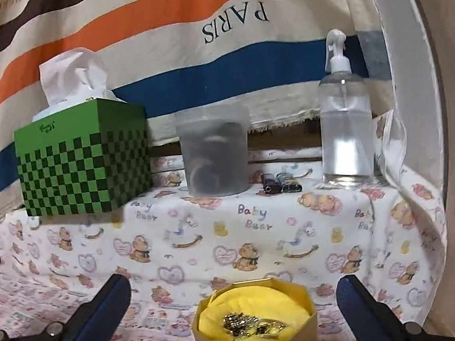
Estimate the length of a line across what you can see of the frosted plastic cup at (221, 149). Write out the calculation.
Physical size ≈ 7.8 cm
Opposite edges: (181, 154), (247, 146)
Size in the image = √((247 − 181)² + (154 − 146)²) = 66 px
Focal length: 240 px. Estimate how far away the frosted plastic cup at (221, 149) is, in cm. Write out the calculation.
Depth = focal length × physical size / size in the image = 240 × 7.8 / 66 = 28.4 cm
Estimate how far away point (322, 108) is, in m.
0.286
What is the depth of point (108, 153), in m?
0.246
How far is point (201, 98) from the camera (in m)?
0.338
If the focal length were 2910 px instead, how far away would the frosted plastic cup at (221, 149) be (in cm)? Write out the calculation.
Depth = focal length × physical size / size in the image = 2910 × 7.8 / 66 = 343.9 cm
